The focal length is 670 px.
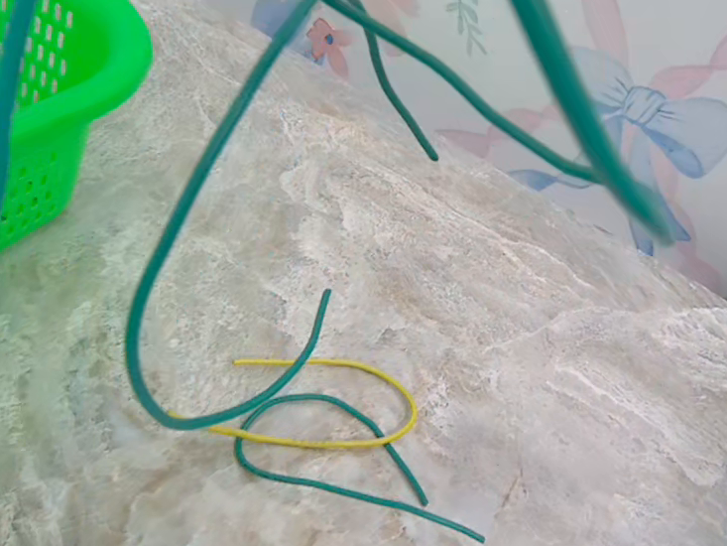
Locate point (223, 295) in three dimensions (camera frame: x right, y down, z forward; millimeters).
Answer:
(-70, 10, 360)

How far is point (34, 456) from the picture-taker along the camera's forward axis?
0.29 metres

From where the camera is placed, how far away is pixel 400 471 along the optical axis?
0.32 metres

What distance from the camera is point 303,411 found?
1.074 feet

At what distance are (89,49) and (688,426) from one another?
1.240ft

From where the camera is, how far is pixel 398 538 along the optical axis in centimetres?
29.8

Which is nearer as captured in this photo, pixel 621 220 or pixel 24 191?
pixel 24 191

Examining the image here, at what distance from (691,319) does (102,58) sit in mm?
388

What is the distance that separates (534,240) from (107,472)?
0.949 ft

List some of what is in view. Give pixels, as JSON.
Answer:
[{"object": "thin yellow wire", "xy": [413, 410]}, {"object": "tangled dark green cables", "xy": [3, 122]}]

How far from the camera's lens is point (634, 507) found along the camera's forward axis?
334 millimetres

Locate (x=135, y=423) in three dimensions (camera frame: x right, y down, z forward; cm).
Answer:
(-9.5, 6.0, 30.6)

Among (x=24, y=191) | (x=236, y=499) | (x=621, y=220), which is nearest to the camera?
(x=236, y=499)

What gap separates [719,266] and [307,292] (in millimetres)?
342

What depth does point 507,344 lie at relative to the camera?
38.3 cm

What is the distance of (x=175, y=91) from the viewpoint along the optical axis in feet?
1.49

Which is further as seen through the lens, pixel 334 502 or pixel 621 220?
pixel 621 220

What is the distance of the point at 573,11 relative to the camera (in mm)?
457
